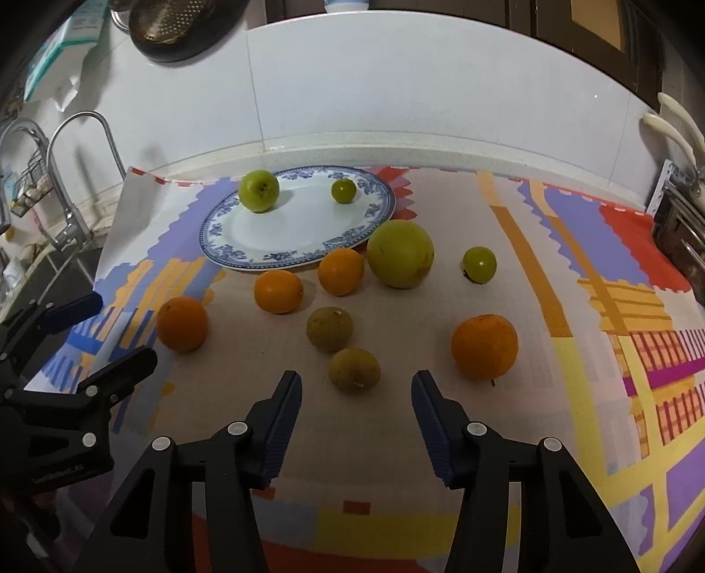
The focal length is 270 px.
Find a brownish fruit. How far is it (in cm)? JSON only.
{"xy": [354, 369], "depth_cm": 13.9}
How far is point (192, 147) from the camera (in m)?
0.34
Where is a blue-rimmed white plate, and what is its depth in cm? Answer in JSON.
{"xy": [220, 247], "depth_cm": 23.9}
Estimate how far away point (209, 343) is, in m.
0.18
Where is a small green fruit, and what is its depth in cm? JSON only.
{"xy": [479, 263], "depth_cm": 19.3}
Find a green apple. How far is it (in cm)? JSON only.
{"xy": [259, 191], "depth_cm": 26.9}
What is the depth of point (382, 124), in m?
0.31
